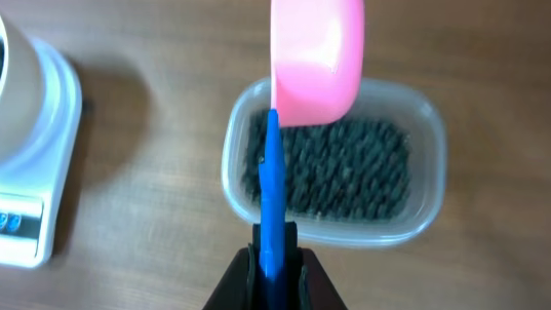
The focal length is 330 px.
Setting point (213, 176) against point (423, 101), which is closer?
point (423, 101)

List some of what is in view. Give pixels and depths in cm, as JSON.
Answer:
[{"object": "pink plastic scoop", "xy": [314, 42], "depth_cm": 12.1}]

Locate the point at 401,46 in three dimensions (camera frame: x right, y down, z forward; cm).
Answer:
(12.7, -10.8, 32.8)

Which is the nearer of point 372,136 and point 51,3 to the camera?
point 372,136

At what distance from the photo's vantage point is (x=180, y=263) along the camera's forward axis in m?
0.314

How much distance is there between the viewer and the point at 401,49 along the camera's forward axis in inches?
12.87

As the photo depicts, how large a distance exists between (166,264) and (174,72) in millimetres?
191

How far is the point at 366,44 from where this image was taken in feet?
1.087

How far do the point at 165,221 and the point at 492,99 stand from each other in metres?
0.332

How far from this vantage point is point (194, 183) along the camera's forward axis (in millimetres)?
325

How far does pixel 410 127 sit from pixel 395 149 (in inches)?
0.95

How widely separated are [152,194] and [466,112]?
0.312m

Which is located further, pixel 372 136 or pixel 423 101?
pixel 372 136

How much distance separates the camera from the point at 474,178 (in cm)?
30.1

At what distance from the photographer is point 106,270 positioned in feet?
1.047

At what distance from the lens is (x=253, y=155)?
0.269 m

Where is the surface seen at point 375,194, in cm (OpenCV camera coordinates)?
(8.2, 3.2, 27.5)

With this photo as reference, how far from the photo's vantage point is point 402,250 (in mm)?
297
